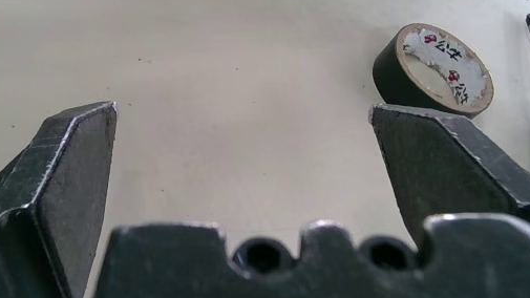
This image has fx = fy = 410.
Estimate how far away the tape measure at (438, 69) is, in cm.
20.5
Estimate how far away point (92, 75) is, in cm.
15.1
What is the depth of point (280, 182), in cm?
14.9
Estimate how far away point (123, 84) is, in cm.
15.3
